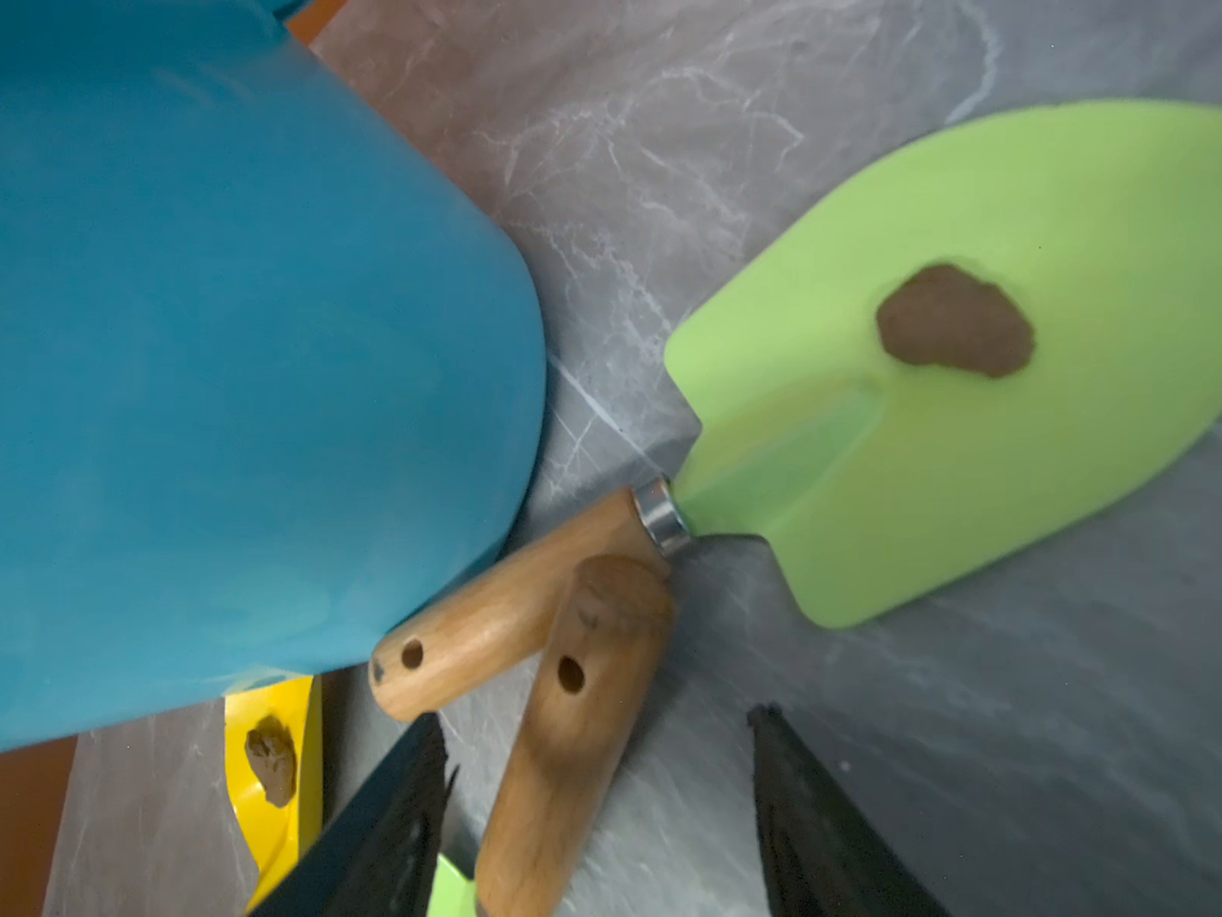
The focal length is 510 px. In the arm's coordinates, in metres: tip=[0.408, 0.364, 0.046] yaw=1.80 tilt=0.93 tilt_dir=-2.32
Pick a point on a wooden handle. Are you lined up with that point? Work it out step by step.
Wooden handle: pixel (556, 715)
Spot straight below the gripper: (616, 736)
Gap right in the image ≈ -0.009 m
Gap up in the image ≈ 0.004 m
Image right, in the arm's axes = (cos(yaw), sin(yaw)) = (cos(1.80), sin(1.80)) = (-0.227, 0.974)
Image up, in the arm's axes = (-sin(yaw), cos(yaw)) = (-0.974, -0.227)
Move = gap right · image right + gap up · image up = -0.009 · (-0.227, 0.974) + 0.004 · (-0.974, -0.227) = (-0.002, -0.010) m
Goal = tip + move = (0.408, 0.364) + (-0.002, -0.010) = (0.406, 0.354) m
Distance to move = √((-0.002)² + (-0.010)²) = 0.010 m
Lined up (within 0.02 m)? 0.010 < 0.02, so yes
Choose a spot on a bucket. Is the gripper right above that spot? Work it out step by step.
Bucket: pixel (159, 358)
Spot straight below the gripper: (616, 736)
Gap right in the image ≈ -0.032 m
Gap up in the image ≈ 0.056 m
Image right, in the arm's axes = (cos(yaw), sin(yaw)) = (cos(1.80), sin(1.80)) = (-0.227, 0.974)
Image up, in the arm's axes = (-sin(yaw), cos(yaw)) = (-0.974, -0.227)
Move = gap right · image right + gap up · image up = -0.032 · (-0.227, 0.974) + 0.056 · (-0.974, -0.227) = (-0.047, -0.044) m
Goal = tip + move = (0.408, 0.364) + (-0.047, -0.044) = (0.361, 0.320) m
Distance to move = √((-0.047)² + (-0.044)²) = 0.064 m
Lined up (within 0.02 m)? 0.064 ≥ 0.02, so no
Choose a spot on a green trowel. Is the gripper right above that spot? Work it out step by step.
Green trowel: pixel (455, 889)
Spot straight below the gripper: (616, 736)
Gap right in the image ≈ -0.069 m
Gap up in the image ≈ -0.048 m
Image right, in the arm's axes = (cos(yaw), sin(yaw)) = (cos(1.80), sin(1.80)) = (-0.227, 0.974)
Image up, in the arm's axes = (-sin(yaw), cos(yaw)) = (-0.974, -0.227)
Move = gap right · image right + gap up · image up = -0.069 · (-0.227, 0.974) + (-0.048) · (-0.974, -0.227) = (0.062, -0.056) m
Goal = tip + move = (0.408, 0.364) + (0.062, -0.056) = (0.470, 0.308) m
Distance to move = √(0.062² + (-0.056)²) = 0.084 m
Lined up (within 0.02 m)? 0.084 ≥ 0.02, so no
